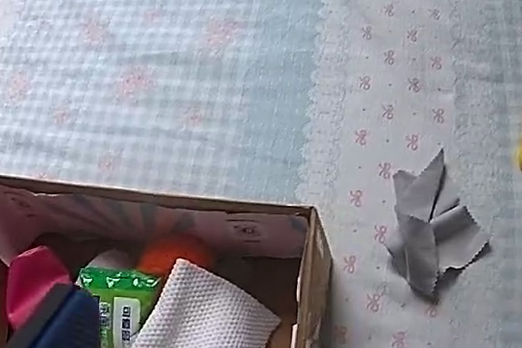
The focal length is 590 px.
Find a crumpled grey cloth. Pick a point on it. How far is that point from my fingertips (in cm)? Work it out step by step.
Where the fingertips would meet: at (350, 288), depth ≈ 12.9 cm
Crumpled grey cloth: at (432, 226), depth ≈ 48.7 cm
Forward = object depth − fingertip depth = 48.7 − 12.9 = 35.8 cm
Right of the fingertips ≈ 7.1 cm
Down from the fingertips ≈ 4.8 cm
Straight-line distance = √(forward² + right² + down²) = √(35.8² + 7.1² + 4.8²) = 36.8 cm
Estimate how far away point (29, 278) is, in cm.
45.5
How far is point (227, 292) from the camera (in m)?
0.45
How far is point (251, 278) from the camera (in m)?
0.49
